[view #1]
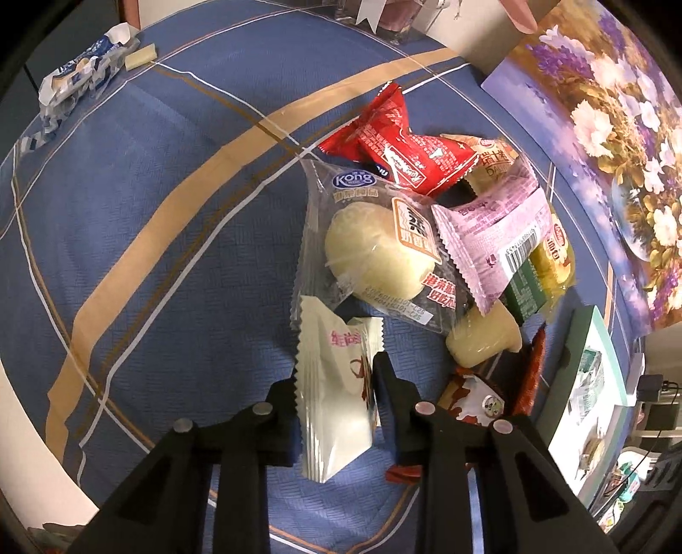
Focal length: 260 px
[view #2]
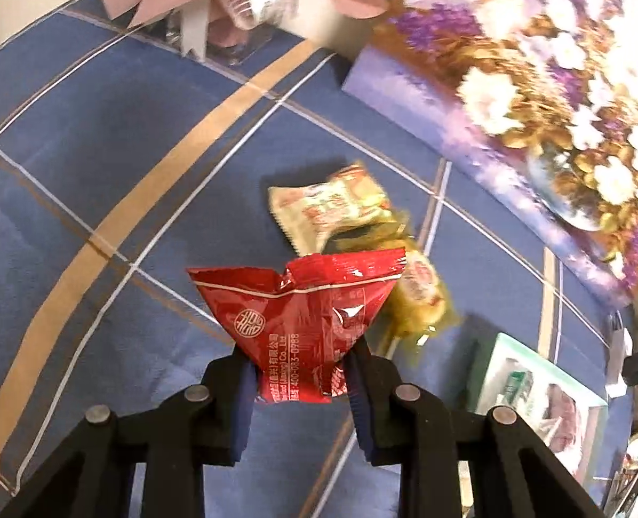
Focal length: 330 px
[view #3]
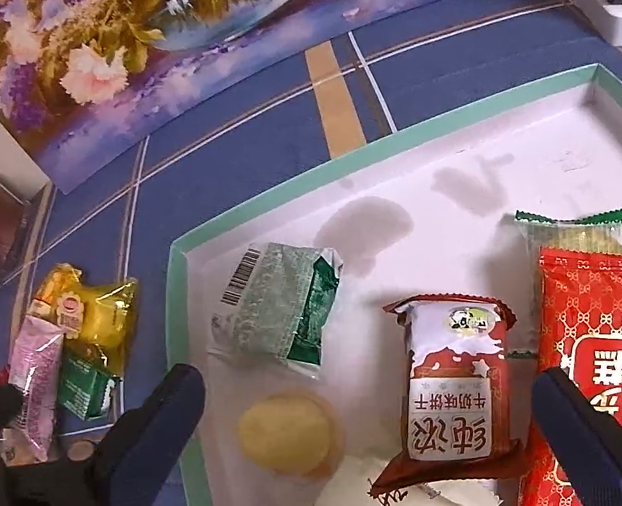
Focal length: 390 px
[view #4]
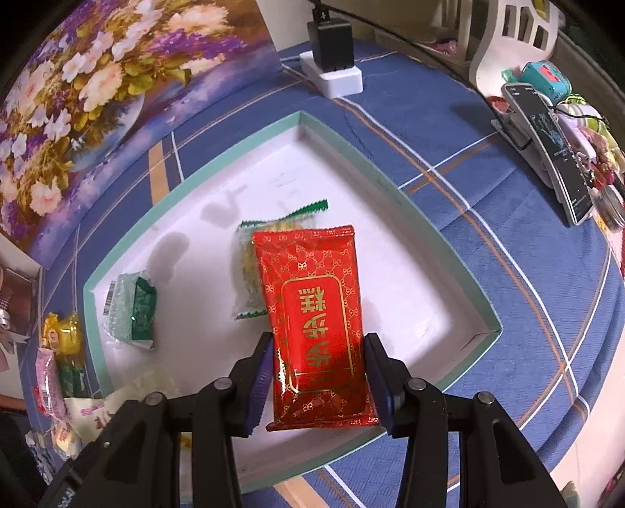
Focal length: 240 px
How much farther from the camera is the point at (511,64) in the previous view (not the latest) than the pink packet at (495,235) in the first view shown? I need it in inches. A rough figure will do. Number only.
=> 5
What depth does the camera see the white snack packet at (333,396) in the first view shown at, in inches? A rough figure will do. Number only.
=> 3
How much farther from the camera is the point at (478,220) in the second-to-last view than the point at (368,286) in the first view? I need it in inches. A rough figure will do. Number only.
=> 3
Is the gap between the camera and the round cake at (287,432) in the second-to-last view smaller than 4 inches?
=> no
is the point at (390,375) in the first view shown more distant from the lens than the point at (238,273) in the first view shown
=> no
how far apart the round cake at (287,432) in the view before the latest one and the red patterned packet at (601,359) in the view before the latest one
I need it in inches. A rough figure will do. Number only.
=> 5
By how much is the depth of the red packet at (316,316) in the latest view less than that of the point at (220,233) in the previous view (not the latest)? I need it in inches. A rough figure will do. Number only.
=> 5
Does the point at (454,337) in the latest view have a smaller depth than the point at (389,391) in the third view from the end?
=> no
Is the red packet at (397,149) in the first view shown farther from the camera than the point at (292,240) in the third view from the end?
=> no
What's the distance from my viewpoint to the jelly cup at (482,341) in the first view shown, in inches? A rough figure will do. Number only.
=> 5
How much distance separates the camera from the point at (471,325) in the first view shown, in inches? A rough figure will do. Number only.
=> 5
